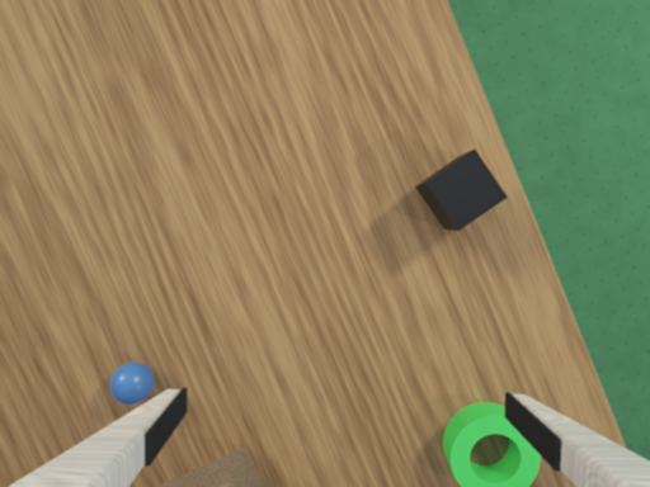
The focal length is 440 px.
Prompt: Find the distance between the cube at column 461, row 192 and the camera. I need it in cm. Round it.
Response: It's about 25 centimeters away.

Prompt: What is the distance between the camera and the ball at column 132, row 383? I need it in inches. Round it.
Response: Depth: 11 inches.

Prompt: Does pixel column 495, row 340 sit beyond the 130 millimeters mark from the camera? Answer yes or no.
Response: Yes.

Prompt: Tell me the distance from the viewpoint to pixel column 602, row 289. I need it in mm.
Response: 1138 millimeters, roughly.

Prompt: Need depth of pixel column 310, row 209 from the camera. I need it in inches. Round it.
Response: Close to 11 inches.

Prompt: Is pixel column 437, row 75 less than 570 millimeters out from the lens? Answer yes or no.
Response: Yes.

